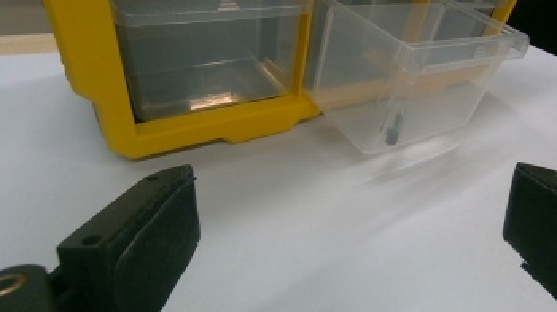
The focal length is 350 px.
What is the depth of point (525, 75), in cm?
46.3
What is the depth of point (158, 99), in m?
0.22
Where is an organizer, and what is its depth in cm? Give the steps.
Position in the image: (202, 48)
Edge pixels: (64, 62), (497, 62)
Size in pixels = 497 − 64 = 433 px
Real size ≈ 24.3 cm
Depth = focal length × real size ÷ size in pixels = 350 × 24.3 ÷ 433 = 19.6 cm
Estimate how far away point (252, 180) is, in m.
0.23
